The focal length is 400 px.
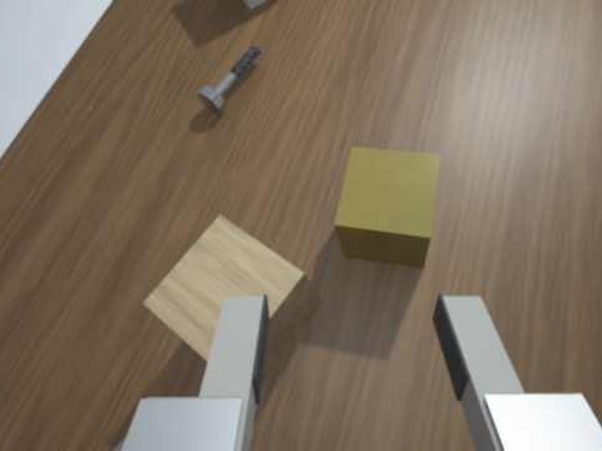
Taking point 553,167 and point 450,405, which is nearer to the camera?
point 450,405

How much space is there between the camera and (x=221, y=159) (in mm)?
206

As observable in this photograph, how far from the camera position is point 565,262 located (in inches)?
5.94

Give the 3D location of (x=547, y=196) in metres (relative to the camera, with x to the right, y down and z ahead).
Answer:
(0.104, -0.012, 0.163)

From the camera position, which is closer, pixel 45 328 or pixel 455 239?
pixel 455 239

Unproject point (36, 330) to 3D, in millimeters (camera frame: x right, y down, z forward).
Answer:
(-116, 46, 187)

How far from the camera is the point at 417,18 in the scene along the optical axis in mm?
220

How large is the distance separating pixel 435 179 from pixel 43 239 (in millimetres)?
188

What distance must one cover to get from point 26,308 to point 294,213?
0.13m

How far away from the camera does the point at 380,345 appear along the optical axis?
153 millimetres

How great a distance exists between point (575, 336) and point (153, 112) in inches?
8.89

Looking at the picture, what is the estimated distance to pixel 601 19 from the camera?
0.19m

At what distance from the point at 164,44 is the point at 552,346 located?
257mm

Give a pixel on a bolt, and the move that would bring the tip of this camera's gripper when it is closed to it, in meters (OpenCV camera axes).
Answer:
[215, 95], offset (-0.057, -0.088, 0.097)

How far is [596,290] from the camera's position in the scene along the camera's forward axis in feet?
0.47

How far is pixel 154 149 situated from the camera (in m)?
0.22

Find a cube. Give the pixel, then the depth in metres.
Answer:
[233,274], 0.135 metres

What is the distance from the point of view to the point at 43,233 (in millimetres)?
209

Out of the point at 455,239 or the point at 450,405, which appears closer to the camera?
the point at 450,405
